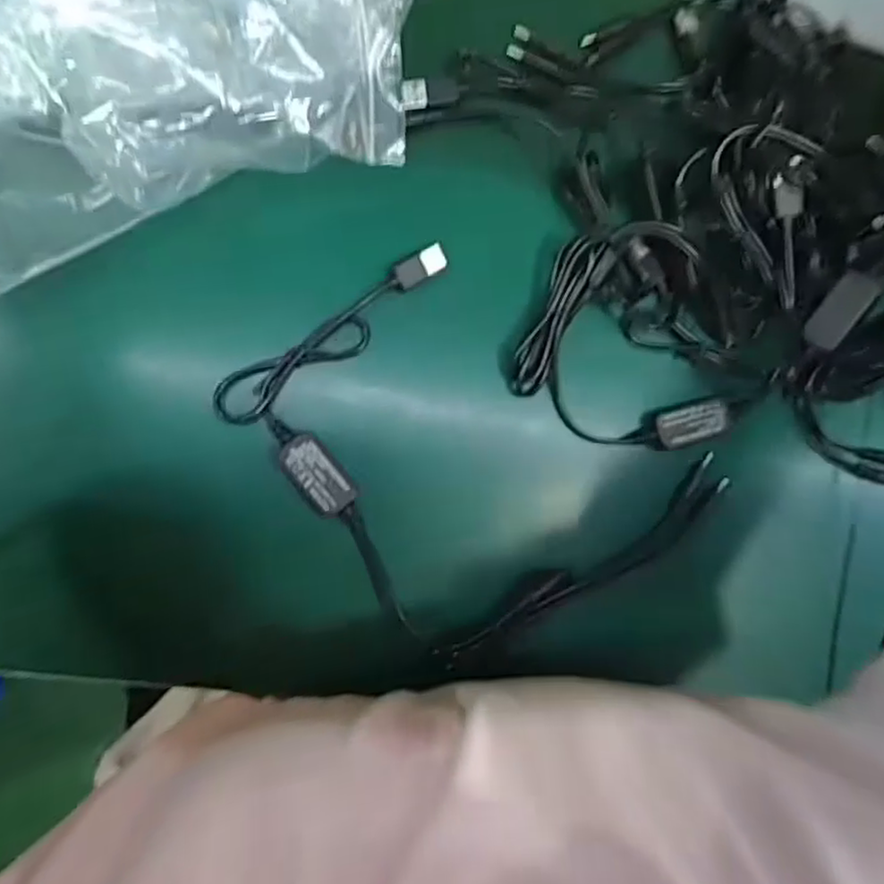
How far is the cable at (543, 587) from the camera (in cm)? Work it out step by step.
Endpoints: (394, 262), (645, 565)
Physical size ≈ 20.0 cm
Size in pixels = √((645 − 394)² + (565 − 262)²) = 393 px
Focal length ≈ 670 px
Distance from the camera = focal length × physical size ÷ size in pixels = 670 × 20.0 ÷ 393 = 34.1 cm
